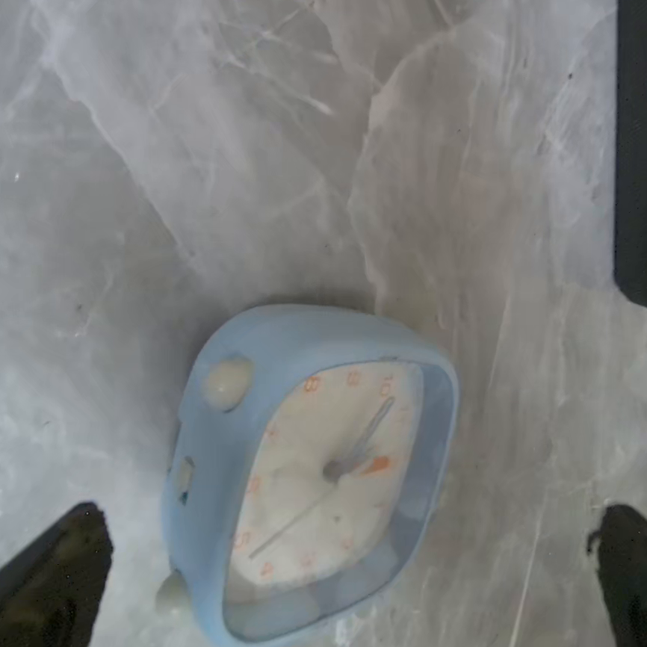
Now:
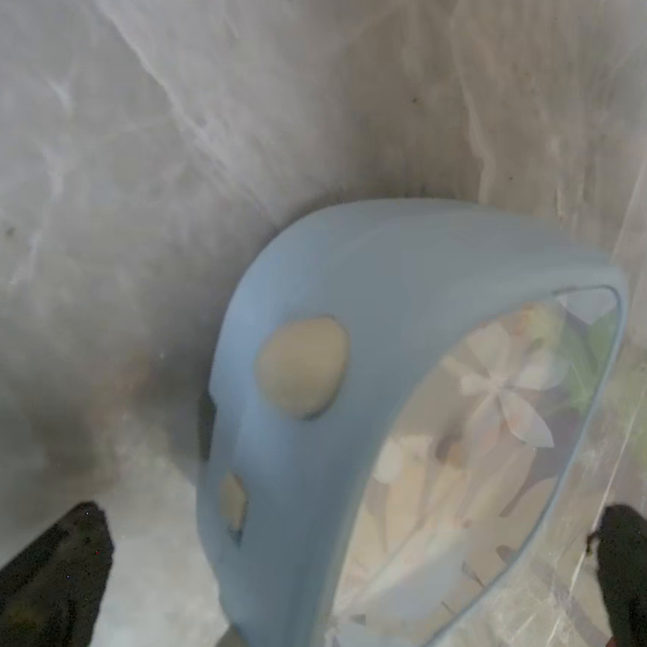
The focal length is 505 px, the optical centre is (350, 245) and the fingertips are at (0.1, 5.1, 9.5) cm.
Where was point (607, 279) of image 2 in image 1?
[431, 359]
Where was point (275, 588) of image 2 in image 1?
[202, 527]
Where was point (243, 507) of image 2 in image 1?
[190, 475]
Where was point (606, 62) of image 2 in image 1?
[465, 227]
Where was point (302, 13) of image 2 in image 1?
[255, 197]
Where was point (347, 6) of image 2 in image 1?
[282, 193]
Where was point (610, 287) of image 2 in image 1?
[436, 366]
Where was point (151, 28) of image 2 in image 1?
[170, 205]
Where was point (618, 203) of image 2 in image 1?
[491, 323]
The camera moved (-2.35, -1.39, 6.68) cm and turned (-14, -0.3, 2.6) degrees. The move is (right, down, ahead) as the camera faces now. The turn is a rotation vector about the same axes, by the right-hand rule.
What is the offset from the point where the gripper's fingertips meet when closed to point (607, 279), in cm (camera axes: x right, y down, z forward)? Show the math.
Same point in image 1: (431, 359)
Lens distortion: small
Corrected for the turn = (431, 359) rotated by (14, 0.3, -2.6) degrees = (434, 230)
Shift in x = 434 - 607 = -173 px
Pixels from centre = 434 - 350 = 84 px
Depth = (focal length · move right - pixels from centre · move ahead) / shift = (505 · (-2.35) - 84 · 6.68) / (-173) = (-1186.75 - 561.12) / (-173) = -1747.87 / (-173) = 10.1 cm
Right of the camera = (x - centre x) · depth / focal length = (607 - 350) · 10.1 / 505 = 5.1 cm
Down from the camera = (y - centre y) · depth / focal length = (279 - 245) · 10.1 / 505 = 0.7 cm
From the fingertips = (right, down, depth) - fingertips = (5.1, 0.7, 10.1) - (0.1, 5.1, 9.5) = (5.0, -4.4, 0.6) cm
Would the fingertips close on that exact spot? no
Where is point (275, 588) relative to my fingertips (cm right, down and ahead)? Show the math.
Same point in image 1: (202, 527)
Lens distortion: small
Corrected for the turn = (202, 527) rotated by (14, 0.3, -2.6) degrees = (228, 387)
Shift in y = 387 - 588 = -201 px
Pixels from centre = 387 - 245 = 142 px
Depth = (focal length · move down - pixels from centre · move ahead) / shift = (505 · (-1.39) - 142 · 6.68) / (-201) = (-701.95 - 948.56) / (-201) = -1650.51 / (-201) = 8.2 cm
Right of the camera ≈ -1.2 cm
Down from the camera ≈ 5.2 cm
From the fingertips = (right, down, depth) - fingertips = (-1.2, 5.2, 8.2) - (0.1, 5.1, 9.5) = (-1.3, 0.1, -1.3) cm
Would the fingertips close on that exact spot? yes
